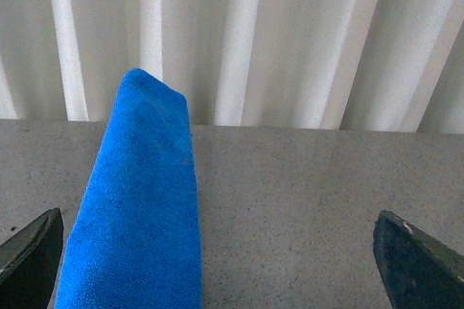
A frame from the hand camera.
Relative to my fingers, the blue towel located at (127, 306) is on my left.
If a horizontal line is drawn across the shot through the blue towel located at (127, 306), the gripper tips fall above it.
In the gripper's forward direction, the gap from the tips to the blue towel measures 78 millimeters.
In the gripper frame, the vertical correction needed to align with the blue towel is 136 millimeters down.
